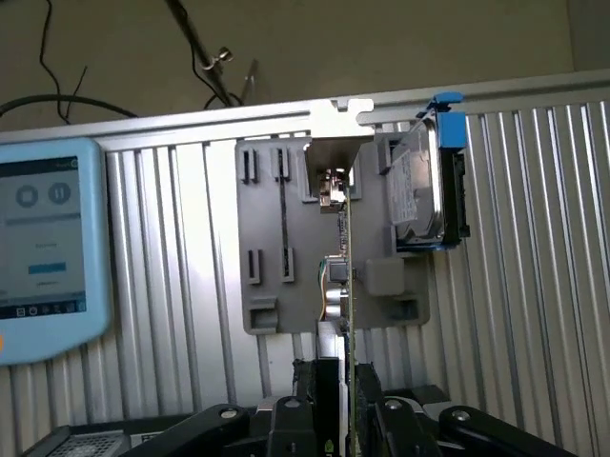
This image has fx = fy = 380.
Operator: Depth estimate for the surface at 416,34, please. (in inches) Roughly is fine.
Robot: In this image, the depth of the surface at 416,34 is roughly 52 in.
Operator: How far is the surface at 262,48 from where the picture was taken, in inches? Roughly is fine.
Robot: The surface at 262,48 sits 52 in from the camera.
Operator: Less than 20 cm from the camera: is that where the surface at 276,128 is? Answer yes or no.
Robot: no
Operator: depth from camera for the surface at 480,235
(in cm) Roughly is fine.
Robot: The distance from the camera to the surface at 480,235 is 43 cm.
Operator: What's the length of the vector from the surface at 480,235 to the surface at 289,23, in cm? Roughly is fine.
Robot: Measured in 3D, the distance from the surface at 480,235 to the surface at 289,23 is 120 cm.
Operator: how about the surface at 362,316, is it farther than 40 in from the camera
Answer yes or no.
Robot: no
